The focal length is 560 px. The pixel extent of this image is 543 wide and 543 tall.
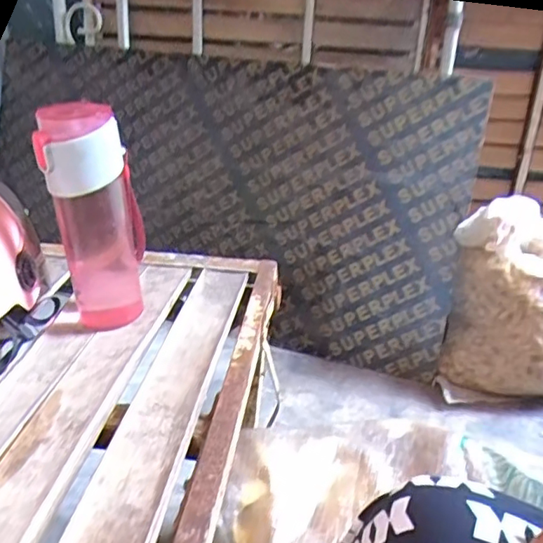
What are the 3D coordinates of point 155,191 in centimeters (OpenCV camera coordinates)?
(-28.4, -19.5, 137.2)

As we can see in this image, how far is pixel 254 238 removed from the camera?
132.3 centimetres

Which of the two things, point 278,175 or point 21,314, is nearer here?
point 21,314

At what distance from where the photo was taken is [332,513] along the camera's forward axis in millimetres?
649

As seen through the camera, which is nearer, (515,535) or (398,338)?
(515,535)

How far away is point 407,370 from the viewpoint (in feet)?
4.112

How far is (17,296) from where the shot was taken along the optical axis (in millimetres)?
545

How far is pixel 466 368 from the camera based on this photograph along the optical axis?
1.208 metres

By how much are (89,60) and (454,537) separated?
1.437 meters

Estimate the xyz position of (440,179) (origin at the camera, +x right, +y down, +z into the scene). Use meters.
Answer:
(0.362, -0.196, 1.202)

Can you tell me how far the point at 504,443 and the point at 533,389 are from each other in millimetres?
196

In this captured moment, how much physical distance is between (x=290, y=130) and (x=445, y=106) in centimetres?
34.5

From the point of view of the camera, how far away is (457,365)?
122.2 cm

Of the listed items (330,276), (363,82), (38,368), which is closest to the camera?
(38,368)

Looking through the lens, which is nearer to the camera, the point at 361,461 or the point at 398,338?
the point at 361,461

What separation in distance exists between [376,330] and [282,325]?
0.217m

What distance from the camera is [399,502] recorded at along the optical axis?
348 millimetres

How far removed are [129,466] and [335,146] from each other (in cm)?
93.8

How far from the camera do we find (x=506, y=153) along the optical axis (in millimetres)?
1711

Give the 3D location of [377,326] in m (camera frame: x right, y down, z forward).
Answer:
(0.238, 0.123, 1.253)

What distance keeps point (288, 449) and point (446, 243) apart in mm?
696

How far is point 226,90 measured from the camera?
50.69 inches

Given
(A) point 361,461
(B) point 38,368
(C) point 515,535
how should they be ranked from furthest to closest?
(A) point 361,461
(B) point 38,368
(C) point 515,535
